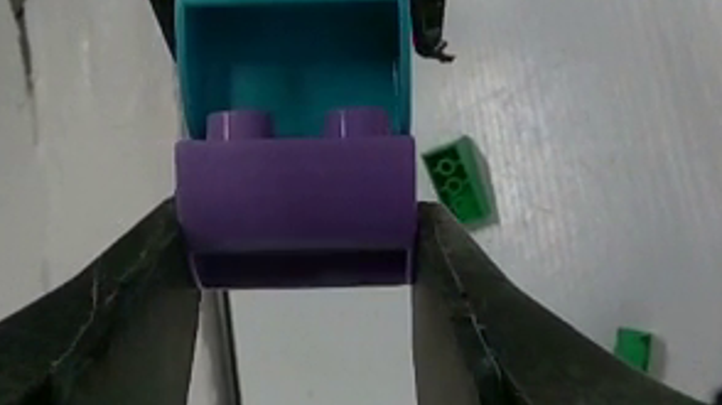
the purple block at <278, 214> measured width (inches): 1.2
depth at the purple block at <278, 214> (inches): 4.9
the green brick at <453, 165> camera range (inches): 14.9
